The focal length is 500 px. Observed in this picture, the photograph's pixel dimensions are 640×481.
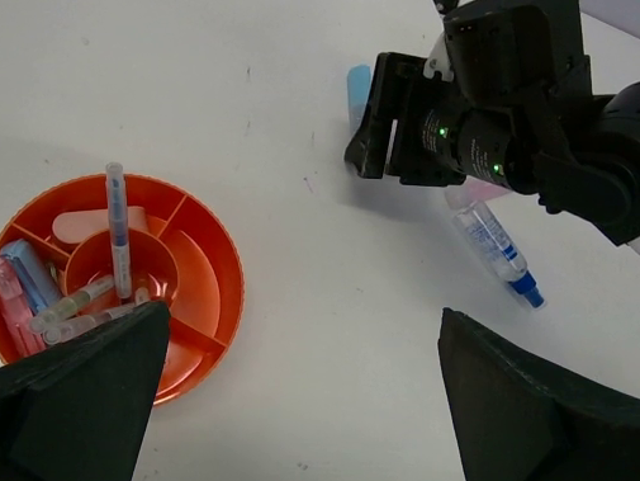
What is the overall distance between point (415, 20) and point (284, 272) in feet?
1.120

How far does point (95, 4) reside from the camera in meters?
0.440

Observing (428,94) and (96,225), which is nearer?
(96,225)

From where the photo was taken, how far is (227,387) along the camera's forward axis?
39.6 cm

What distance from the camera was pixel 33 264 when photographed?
0.291m

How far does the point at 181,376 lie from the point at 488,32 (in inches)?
11.45

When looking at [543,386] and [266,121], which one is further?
[266,121]

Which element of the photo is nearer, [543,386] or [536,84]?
[543,386]

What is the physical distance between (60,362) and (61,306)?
158mm

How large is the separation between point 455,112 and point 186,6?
11.05 inches

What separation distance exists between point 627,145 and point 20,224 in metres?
0.338

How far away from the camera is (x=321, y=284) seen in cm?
45.0

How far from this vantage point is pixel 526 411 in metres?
0.084

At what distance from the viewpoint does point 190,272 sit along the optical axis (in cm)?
38.4

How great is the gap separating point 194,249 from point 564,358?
40.9 cm

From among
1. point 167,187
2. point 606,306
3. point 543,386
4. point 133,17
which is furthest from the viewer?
point 606,306

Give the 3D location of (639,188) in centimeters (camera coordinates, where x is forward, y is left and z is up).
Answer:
(25.9, -16.7, 2.7)

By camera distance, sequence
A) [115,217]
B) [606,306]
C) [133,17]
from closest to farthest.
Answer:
[115,217], [133,17], [606,306]

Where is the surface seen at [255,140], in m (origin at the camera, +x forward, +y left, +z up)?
(0.464, 0.060, 0.092)

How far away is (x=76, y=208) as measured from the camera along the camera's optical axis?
32.3 cm

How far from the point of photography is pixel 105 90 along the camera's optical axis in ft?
1.389

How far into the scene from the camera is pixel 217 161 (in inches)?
17.49

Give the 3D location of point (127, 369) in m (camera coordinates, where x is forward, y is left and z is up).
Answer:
(0.118, 0.046, -0.031)
